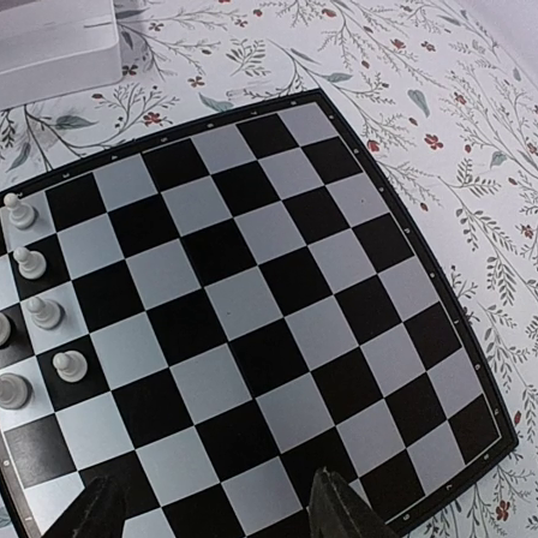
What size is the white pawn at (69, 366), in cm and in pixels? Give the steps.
Physical size ≈ 1.6 cm
Edges: (54, 366), (87, 366)
Apparent size = 87 - 54 = 33 px
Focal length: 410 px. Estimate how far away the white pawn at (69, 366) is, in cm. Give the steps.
Distance = focal length × physical size / apparent size = 410 × 1.6 / 33 = 19.9 cm
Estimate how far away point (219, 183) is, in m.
0.236
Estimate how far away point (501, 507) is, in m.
0.194
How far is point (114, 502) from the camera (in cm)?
8.9
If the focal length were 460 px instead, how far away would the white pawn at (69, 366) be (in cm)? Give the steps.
Distance = focal length × physical size / apparent size = 460 × 1.6 / 33 = 22.3 cm
